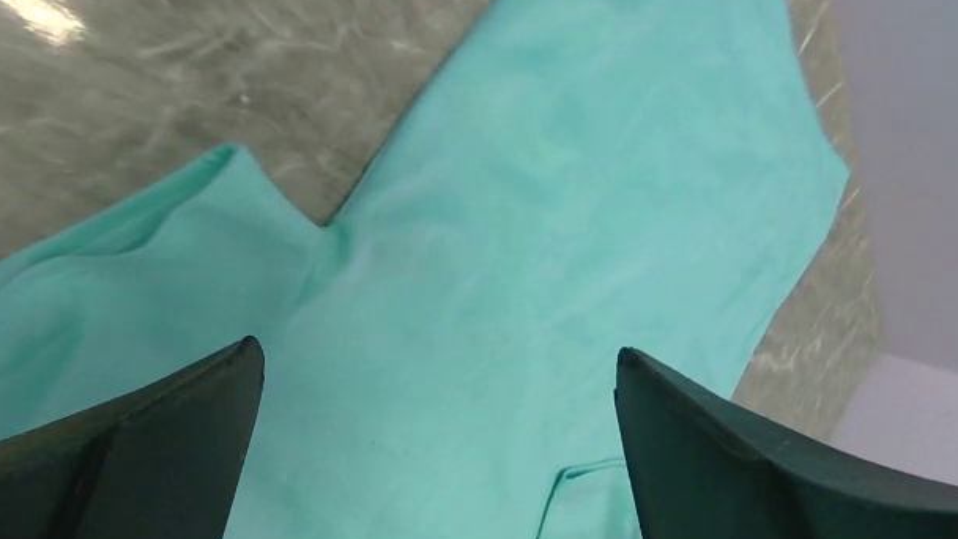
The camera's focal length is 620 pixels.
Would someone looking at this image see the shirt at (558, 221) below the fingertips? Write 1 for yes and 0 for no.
0

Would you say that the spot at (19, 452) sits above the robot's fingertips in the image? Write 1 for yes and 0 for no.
0

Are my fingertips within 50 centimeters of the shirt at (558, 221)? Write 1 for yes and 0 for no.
1

